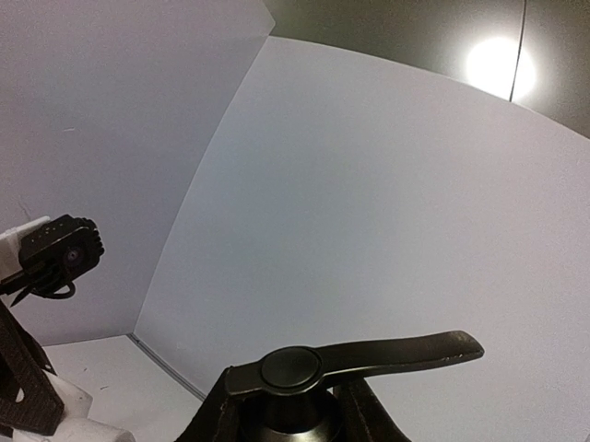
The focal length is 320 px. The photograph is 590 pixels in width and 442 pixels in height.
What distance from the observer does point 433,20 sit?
0.662m

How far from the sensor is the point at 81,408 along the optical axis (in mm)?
93

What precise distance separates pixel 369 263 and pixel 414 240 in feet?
0.336

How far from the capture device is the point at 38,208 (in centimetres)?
45.7

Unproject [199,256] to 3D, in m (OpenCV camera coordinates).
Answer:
(-0.220, 0.086, 0.767)

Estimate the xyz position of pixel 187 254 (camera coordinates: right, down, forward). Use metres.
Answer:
(-0.256, 0.084, 0.781)

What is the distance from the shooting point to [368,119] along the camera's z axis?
2.209 ft

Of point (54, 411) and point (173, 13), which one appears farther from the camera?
point (173, 13)

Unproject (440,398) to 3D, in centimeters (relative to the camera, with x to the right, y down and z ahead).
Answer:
(30.5, 35.4, 52.1)

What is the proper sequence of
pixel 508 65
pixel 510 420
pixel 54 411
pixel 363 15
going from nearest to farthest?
pixel 54 411 < pixel 510 420 < pixel 508 65 < pixel 363 15

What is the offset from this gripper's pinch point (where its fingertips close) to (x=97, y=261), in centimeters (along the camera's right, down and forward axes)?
(-12.7, -2.6, 8.7)

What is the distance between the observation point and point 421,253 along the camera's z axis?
1.932ft

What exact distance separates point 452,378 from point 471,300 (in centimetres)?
16.0

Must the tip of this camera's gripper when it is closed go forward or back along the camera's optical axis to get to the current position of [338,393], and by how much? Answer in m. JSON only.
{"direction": "back", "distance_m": 0.018}

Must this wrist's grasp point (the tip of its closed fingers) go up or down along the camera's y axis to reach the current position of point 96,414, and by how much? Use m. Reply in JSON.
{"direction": "down", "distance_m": 0.301}

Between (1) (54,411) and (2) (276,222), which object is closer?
(1) (54,411)

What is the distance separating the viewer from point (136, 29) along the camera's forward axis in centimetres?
47.7

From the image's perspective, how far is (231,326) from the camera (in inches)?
27.70

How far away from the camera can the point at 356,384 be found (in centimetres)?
7.5

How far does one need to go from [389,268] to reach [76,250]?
0.559m

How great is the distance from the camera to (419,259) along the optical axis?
1.932 feet

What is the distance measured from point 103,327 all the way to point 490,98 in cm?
108.1

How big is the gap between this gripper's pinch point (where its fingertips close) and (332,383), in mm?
27

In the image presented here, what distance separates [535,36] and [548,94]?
0.188 metres

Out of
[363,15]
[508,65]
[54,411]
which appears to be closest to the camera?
[54,411]

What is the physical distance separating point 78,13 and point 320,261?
661 mm

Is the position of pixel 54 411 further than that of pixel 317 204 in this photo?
No
